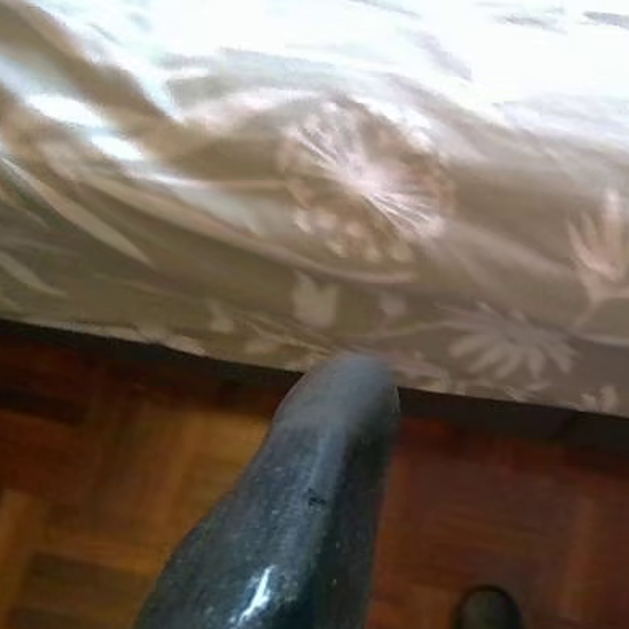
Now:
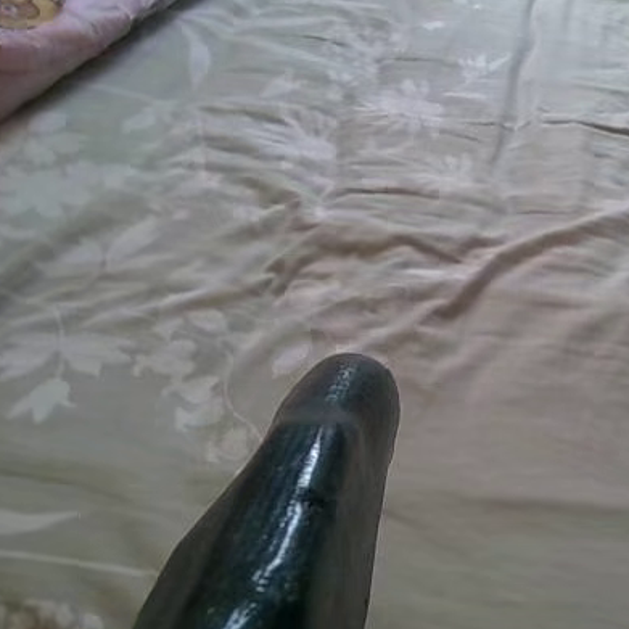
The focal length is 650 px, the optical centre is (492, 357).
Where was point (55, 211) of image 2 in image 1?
out of view
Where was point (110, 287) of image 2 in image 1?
out of view
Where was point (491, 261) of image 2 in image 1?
out of view
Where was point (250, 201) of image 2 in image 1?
out of view
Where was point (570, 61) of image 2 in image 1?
out of view
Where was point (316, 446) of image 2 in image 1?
on the gripper
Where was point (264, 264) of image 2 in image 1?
out of view
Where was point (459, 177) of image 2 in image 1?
out of view
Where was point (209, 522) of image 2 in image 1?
on the gripper
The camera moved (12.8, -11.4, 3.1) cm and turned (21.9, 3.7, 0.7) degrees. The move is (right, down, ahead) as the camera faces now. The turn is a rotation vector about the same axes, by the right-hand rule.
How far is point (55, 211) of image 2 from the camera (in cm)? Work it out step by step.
Match in image 1: out of view, so can't triangulate
Estimated depth ≈ 46.6 cm
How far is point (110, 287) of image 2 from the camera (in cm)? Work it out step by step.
Match in image 1: out of view, so can't triangulate
Estimated depth ≈ 43.0 cm
